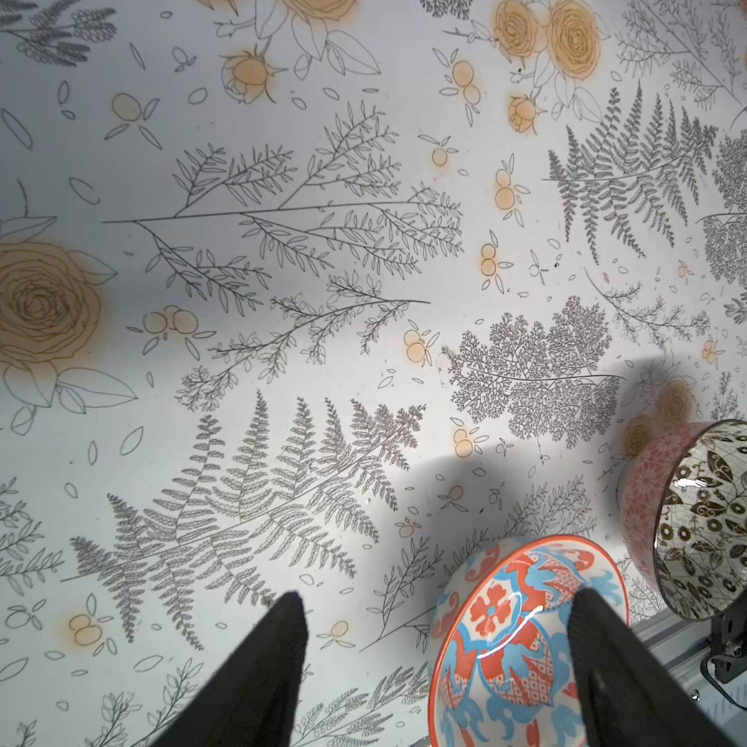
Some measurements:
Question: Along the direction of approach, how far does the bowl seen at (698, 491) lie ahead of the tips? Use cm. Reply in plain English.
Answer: Approx. 17.4 cm.

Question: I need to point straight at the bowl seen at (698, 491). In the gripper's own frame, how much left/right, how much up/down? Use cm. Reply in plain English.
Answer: Move 19.4 cm to the right and 12.4 cm down.

